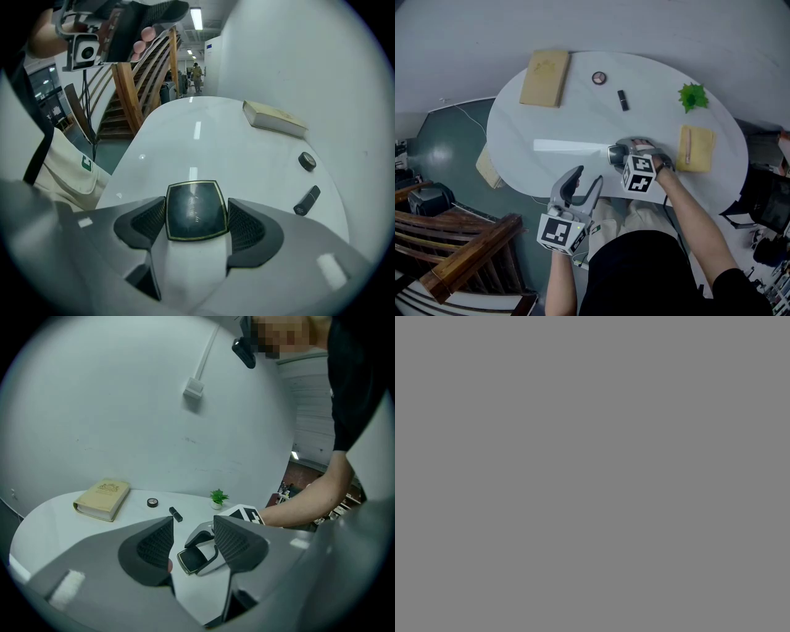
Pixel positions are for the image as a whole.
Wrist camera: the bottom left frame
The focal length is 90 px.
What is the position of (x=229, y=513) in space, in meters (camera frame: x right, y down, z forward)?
(0.066, 0.079, 0.165)

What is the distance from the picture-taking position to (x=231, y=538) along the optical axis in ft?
0.223

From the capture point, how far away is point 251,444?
0.690m

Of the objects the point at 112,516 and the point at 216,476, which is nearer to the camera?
the point at 112,516

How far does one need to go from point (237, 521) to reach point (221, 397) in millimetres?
634

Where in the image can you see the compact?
(196, 558)

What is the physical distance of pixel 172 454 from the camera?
18.60 inches

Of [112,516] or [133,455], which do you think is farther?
[133,455]

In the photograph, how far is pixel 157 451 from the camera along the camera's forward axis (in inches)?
17.21

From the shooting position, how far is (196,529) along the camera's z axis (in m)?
0.234

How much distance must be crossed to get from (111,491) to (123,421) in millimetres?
310

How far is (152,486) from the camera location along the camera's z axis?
0.486 metres

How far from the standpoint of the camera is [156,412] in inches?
14.55

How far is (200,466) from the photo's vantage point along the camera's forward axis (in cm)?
56.8

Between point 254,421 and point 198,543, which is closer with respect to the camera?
point 198,543

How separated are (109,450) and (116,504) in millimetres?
258

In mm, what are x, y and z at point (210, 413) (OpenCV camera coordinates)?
(88, -337, 471)

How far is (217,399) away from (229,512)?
583 mm
